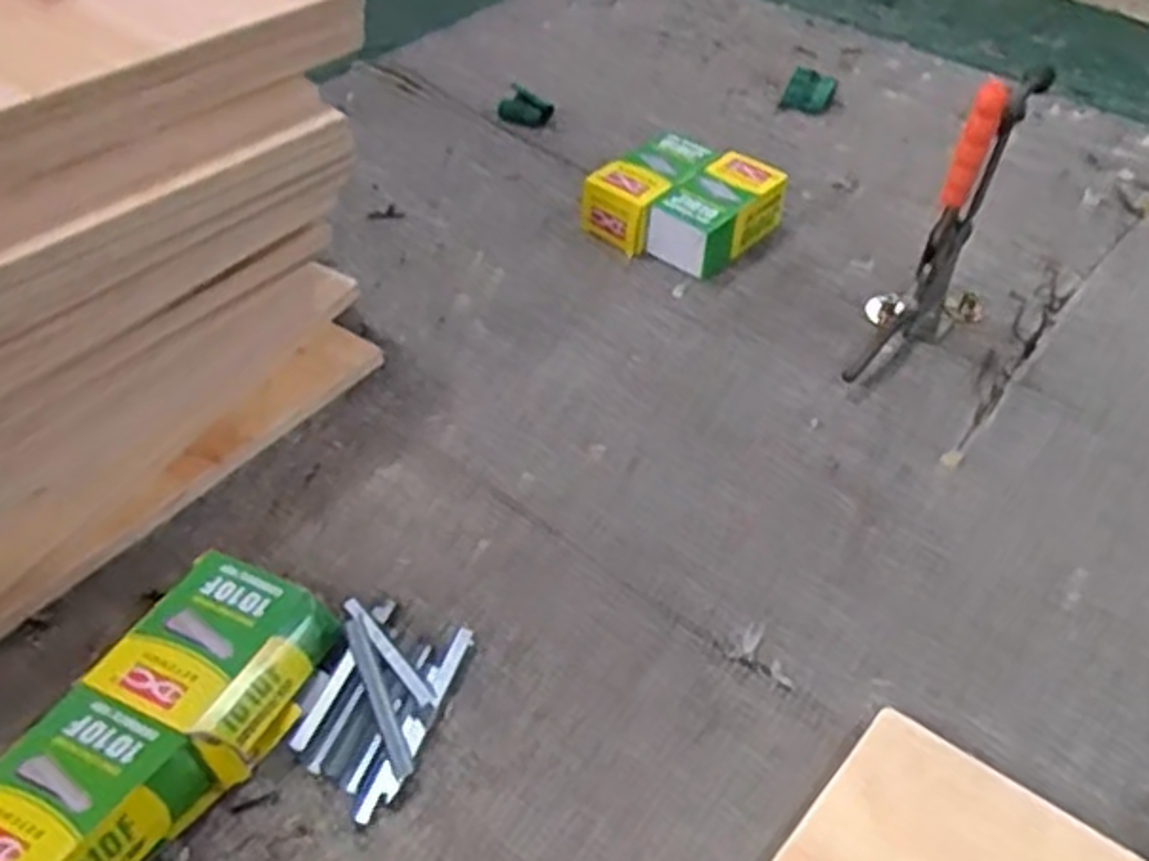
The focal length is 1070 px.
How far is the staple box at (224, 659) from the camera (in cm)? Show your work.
Edges: (118, 641), (287, 730)
True size: about 11.1 cm
Apparent size = sqrt((287 - 118)^2 + (730 - 641)^2) = 191 px
Depth = focal length * true size / apparent size = 1070 * 11.1 / 191 = 62.2 cm
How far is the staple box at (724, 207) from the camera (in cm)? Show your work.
Edges: (657, 260), (778, 168)
True size: about 13.3 cm
Apparent size = sqrt((778 - 657)^2 + (260 - 168)^2) = 152 px
Depth = focal length * true size / apparent size = 1070 * 13.3 / 152 = 93.6 cm
